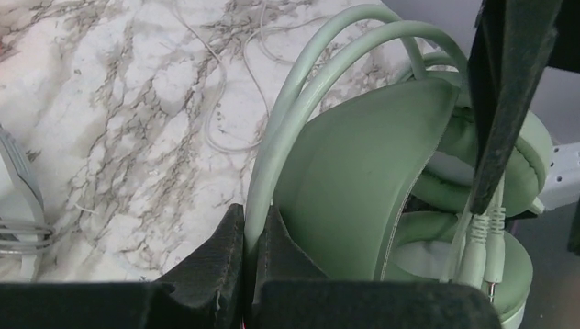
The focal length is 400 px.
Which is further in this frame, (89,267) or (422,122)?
(89,267)

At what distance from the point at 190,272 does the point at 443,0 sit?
0.723 m

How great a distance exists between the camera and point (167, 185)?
446 mm

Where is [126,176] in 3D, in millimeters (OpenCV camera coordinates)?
(-181, 14, 430)

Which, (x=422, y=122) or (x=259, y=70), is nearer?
(x=422, y=122)

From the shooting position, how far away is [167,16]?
515 mm

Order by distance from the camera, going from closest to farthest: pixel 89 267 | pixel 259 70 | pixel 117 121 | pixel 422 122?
pixel 422 122
pixel 89 267
pixel 117 121
pixel 259 70

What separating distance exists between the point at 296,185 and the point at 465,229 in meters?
0.094

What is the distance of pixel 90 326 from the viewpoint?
31 mm

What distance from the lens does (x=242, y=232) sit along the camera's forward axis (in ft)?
0.370

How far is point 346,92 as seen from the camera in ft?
1.963

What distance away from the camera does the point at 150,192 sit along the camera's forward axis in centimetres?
43.6

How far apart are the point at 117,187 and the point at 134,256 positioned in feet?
0.254

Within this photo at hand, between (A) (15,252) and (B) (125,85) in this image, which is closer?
(A) (15,252)

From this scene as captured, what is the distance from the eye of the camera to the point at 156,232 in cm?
42.5

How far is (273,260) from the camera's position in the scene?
0.091m

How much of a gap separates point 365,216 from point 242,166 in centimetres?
37.3

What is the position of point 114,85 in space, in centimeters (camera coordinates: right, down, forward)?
(-20.6, -9.2, 45.7)

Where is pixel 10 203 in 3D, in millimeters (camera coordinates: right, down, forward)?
(-224, 31, 307)

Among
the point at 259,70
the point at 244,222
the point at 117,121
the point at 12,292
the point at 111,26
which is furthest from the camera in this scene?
the point at 259,70

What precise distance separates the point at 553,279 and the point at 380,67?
438 millimetres

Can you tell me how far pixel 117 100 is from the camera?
45.2cm

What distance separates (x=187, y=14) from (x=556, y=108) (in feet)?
2.148
